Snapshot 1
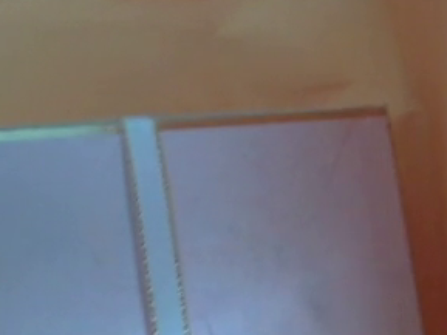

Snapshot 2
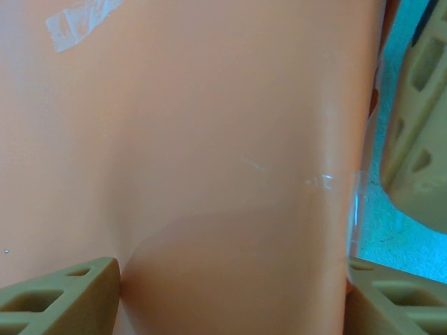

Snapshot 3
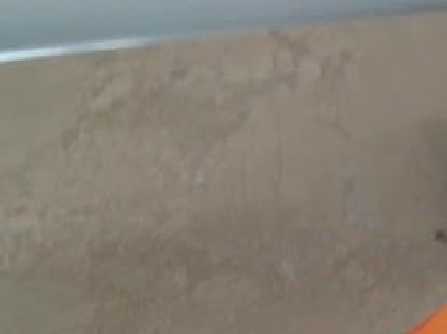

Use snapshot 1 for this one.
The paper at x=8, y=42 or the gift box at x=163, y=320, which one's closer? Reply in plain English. Looking at the gift box at x=163, y=320 and the paper at x=8, y=42, the camera sits closer to the gift box.
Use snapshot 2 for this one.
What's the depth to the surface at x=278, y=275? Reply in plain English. The surface at x=278, y=275 has a depth from the camera of 70mm.
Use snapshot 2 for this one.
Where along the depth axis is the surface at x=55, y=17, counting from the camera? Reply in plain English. The camera sees the surface at x=55, y=17 at a depth of 113mm.
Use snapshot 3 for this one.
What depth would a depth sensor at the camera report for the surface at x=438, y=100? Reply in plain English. The camera's distance to the surface at x=438, y=100 comes out to 565mm.
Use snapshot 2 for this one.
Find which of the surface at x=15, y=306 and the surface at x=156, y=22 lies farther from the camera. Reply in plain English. As for the surface at x=15, y=306 and the surface at x=156, y=22, the farther away is the surface at x=156, y=22.
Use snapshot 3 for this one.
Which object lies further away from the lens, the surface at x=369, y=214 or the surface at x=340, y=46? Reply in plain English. Comparing the surface at x=369, y=214 with the surface at x=340, y=46, the object at greater depth is the surface at x=340, y=46.
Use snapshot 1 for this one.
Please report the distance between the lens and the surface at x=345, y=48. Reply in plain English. As far as I can tell, the surface at x=345, y=48 is 295mm from the camera.
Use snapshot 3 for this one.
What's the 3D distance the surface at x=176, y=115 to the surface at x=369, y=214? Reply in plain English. From the surface at x=176, y=115 to the surface at x=369, y=214 it is 171mm.
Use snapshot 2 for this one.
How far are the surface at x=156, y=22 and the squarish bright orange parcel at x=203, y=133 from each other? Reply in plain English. The distance of the surface at x=156, y=22 from the squarish bright orange parcel at x=203, y=133 is about 43mm.
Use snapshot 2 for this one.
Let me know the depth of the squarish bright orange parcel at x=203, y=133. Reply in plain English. The camera is separated from the squarish bright orange parcel at x=203, y=133 by 85mm.
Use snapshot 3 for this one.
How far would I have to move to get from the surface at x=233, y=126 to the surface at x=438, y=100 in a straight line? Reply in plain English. The distance from the surface at x=233, y=126 to the surface at x=438, y=100 is 211mm.
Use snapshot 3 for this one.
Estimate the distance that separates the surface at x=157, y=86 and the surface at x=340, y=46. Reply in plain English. A straight line from the surface at x=157, y=86 to the surface at x=340, y=46 would be 195mm long.
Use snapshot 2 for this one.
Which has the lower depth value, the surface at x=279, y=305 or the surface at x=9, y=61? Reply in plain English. Measured from the camera, the closer of the surface at x=279, y=305 and the surface at x=9, y=61 is the surface at x=279, y=305.
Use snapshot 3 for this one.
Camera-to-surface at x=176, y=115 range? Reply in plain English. The surface at x=176, y=115 is at a depth of 494mm.
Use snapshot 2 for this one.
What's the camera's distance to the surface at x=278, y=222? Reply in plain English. The surface at x=278, y=222 sits 72mm from the camera.
